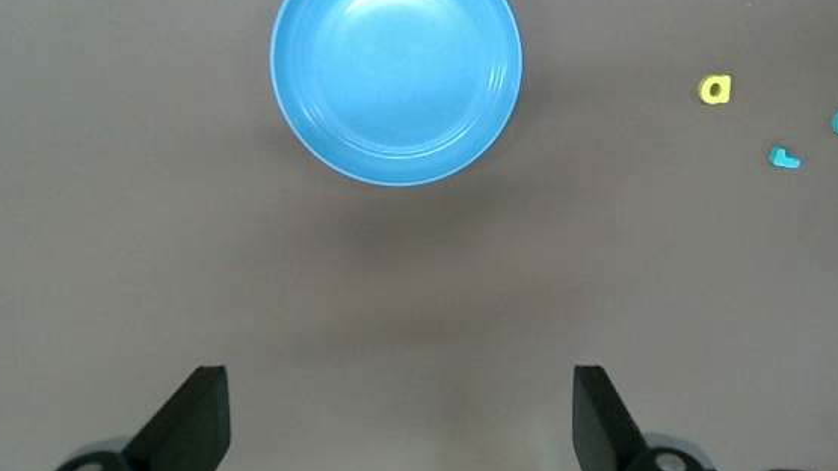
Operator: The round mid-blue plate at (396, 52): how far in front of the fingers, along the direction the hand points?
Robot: 0.322 meters.
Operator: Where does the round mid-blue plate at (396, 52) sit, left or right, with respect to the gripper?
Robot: Left.
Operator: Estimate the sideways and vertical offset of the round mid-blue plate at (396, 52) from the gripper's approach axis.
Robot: Left by 0.025 meters, up by 0.120 meters.
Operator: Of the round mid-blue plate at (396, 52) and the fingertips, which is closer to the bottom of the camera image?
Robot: The fingertips.
